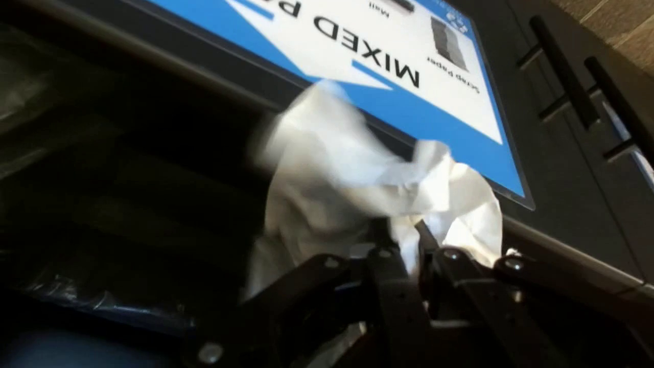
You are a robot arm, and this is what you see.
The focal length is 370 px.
**Tell me the distance between the camera and the spot at pixel (503, 268). Report lengths in millimeters. Number only.**
122

**What's the camera's distance to the spot at pixel (497, 181) in millimeters? Number only.**
203

**How far into the scene is the spot at pixel (278, 32), counting from the camera in millimeters? Number only.**
178

**By how much does the camera's distance to the spot at pixel (343, 220) exceed its distance to the spot at pixel (421, 350) in millimeters? Number only.**
74

**Is the spot at pixel (504, 174) less than 350 millimetres out from the lens? Return a boolean.**
true

**how far away is the spot at pixel (278, 32) from the spot at pixel (343, 220)
Report lengths in millimeters. Number only.**
96

